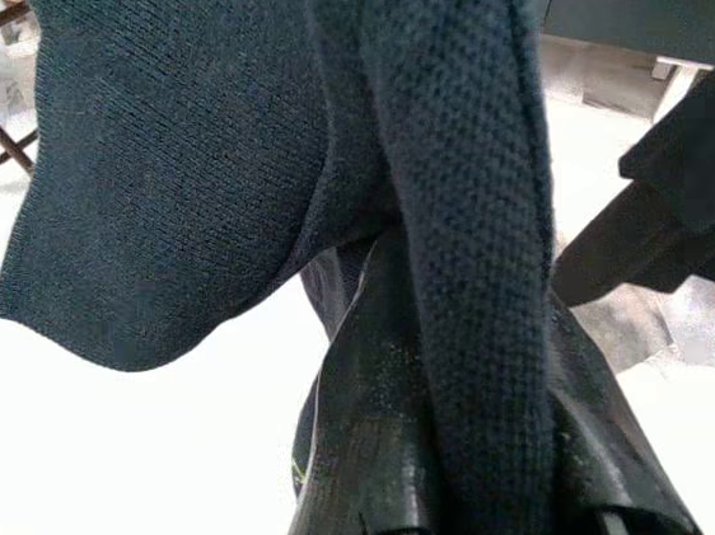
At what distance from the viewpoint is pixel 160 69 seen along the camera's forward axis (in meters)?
0.084

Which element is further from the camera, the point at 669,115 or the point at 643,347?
the point at 643,347

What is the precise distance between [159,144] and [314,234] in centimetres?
3.1

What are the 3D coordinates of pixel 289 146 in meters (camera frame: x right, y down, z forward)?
(-0.011, -0.020, 0.083)

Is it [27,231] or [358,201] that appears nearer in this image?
[358,201]

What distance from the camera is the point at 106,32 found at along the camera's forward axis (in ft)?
0.277

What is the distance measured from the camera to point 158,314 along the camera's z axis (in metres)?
0.102

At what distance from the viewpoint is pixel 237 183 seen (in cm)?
8.6

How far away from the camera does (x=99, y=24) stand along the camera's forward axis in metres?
0.085

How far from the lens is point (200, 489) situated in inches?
30.47

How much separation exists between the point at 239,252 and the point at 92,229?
33mm

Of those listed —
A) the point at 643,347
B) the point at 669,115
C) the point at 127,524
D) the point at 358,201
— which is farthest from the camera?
the point at 643,347

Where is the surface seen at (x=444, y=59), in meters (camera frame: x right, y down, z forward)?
(0.011, -0.027, 0.065)

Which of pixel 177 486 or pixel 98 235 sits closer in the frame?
pixel 98 235

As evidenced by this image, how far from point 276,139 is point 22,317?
0.078m

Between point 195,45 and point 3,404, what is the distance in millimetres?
981

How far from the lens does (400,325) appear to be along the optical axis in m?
0.064

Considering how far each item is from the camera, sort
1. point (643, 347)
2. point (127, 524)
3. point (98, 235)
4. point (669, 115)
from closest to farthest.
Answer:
point (98, 235)
point (669, 115)
point (127, 524)
point (643, 347)

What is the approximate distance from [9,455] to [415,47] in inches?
37.88

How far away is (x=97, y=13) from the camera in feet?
0.276

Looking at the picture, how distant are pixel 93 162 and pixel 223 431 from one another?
79.8cm

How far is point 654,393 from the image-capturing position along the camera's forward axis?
0.853m

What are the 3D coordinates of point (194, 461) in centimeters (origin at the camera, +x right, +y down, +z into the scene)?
(-25.2, 30.0, 79.8)
